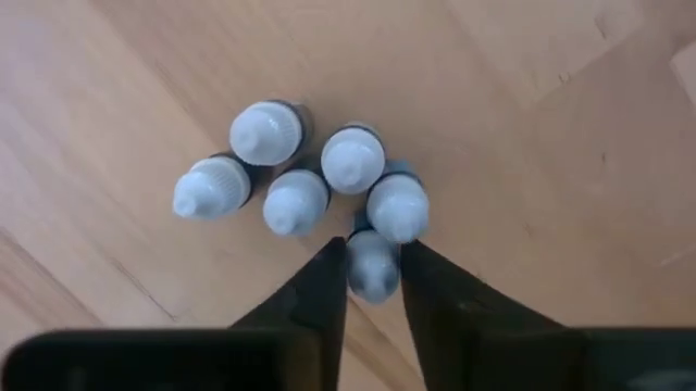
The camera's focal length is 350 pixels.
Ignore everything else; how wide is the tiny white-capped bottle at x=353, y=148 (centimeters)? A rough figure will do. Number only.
2
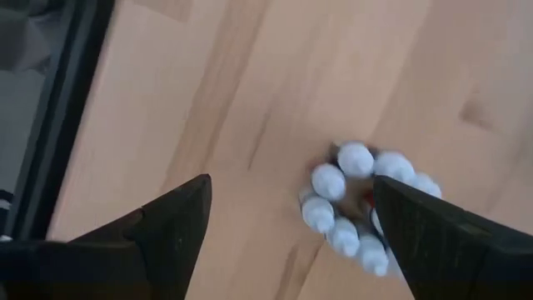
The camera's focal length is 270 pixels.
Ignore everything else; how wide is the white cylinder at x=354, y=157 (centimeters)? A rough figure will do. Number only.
2
